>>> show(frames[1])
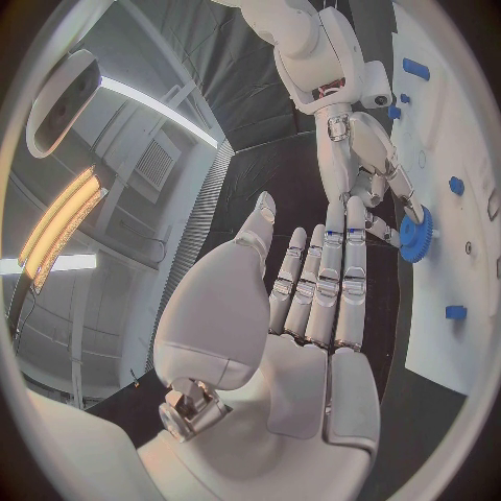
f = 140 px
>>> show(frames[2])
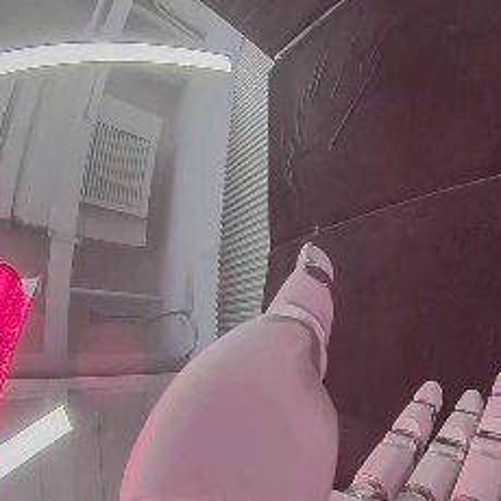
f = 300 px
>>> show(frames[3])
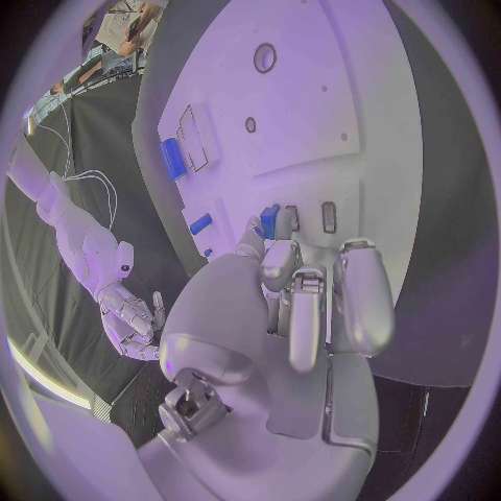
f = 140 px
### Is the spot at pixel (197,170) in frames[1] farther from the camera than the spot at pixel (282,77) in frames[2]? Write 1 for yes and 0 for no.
1

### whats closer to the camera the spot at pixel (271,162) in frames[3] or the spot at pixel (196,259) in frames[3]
spot at pixel (271,162) in frames[3]

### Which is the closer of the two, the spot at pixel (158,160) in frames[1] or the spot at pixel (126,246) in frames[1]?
spot at pixel (126,246) in frames[1]

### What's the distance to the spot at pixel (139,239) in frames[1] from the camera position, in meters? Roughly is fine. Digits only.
1.5

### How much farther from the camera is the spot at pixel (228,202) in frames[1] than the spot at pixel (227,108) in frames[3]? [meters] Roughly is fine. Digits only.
1.1

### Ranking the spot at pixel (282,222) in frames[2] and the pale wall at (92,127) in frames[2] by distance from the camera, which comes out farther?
pale wall at (92,127) in frames[2]

